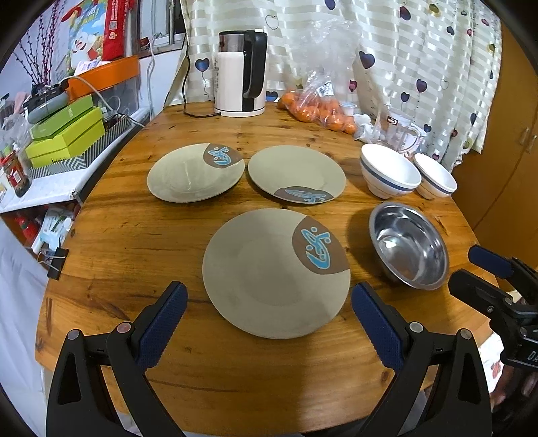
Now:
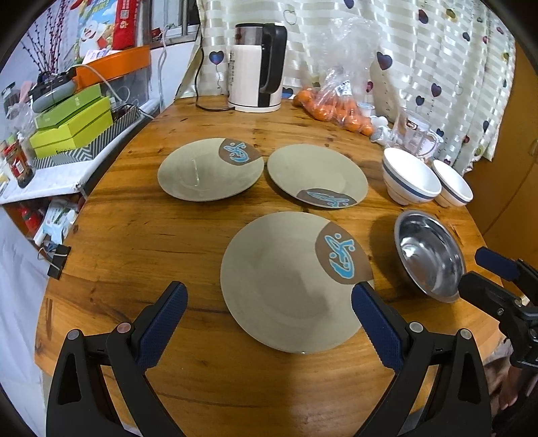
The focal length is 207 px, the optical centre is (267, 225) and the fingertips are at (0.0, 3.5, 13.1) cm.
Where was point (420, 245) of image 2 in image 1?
[400, 236]
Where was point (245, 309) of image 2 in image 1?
[226, 299]
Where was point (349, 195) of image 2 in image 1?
[327, 191]
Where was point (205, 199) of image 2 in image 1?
[190, 200]
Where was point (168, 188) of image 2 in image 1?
[157, 191]
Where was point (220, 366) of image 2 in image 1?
[203, 352]
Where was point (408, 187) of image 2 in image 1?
[386, 181]
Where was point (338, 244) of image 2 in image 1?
[314, 237]
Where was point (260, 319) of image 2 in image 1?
[239, 307]
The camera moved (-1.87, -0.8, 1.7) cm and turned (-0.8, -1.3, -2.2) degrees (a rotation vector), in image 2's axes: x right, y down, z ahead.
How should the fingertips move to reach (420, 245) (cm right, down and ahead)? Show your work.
Same point in image 1: (400, 236)
Lens distortion: too large to triangulate
Estimated depth ≈ 22.7 cm
Right of the camera ≈ 21.1 cm
Down from the camera ≈ 2.8 cm
Offset = (right, down, depth) - fingertips = (21.1, 2.8, 22.7) - (0.0, 3.5, 13.1) = (21.1, -0.7, 9.6) cm
Is that point where the fingertips would close? no
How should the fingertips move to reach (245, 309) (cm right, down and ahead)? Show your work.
Same point in image 1: (226, 299)
Lens distortion: too large to triangulate
Estimated depth ≈ 16.4 cm
Right of the camera ≈ -1.9 cm
Down from the camera ≈ 7.1 cm
Offset = (right, down, depth) - fingertips = (-1.9, 7.1, 16.4) - (0.0, 3.5, 13.1) = (-1.9, 3.6, 3.3) cm
Is that point where the fingertips would close? no
